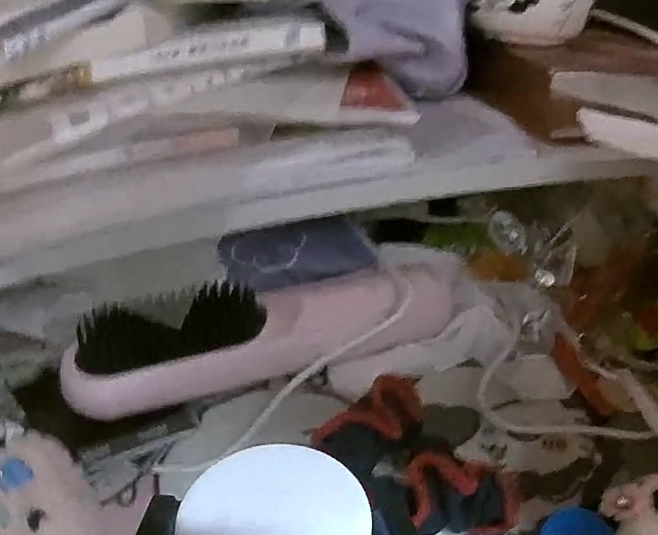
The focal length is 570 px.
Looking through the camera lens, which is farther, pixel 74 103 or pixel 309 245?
pixel 309 245

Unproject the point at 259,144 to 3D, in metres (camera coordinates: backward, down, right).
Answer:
(-0.273, -0.061, -0.033)

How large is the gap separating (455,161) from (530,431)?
0.449 ft

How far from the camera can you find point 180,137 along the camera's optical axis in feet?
0.887

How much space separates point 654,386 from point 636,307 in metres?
0.063

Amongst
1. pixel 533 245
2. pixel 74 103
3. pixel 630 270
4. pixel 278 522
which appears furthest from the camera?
pixel 630 270

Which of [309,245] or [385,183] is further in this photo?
[309,245]

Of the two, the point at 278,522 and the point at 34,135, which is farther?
the point at 34,135

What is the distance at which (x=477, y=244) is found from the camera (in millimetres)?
353

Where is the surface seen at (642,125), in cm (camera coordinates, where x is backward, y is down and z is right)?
(-29.3, -9.2, 18.7)

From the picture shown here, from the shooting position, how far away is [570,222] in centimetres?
29.3

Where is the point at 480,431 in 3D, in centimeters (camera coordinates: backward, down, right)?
(-24.4, 7.3, 7.1)

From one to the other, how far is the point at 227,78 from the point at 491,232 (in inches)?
7.18

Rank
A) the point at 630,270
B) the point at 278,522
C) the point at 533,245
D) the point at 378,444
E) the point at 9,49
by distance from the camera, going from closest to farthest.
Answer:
the point at 278,522, the point at 378,444, the point at 9,49, the point at 533,245, the point at 630,270

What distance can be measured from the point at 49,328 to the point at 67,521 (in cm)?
14.9

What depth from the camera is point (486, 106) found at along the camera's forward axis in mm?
343

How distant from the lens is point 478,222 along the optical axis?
367 millimetres

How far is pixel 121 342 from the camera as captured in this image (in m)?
0.227

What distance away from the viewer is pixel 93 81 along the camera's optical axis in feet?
0.902

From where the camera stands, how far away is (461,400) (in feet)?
0.851

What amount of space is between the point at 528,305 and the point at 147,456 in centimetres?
22.0

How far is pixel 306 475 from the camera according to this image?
11.1cm

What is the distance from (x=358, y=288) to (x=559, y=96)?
0.534 feet
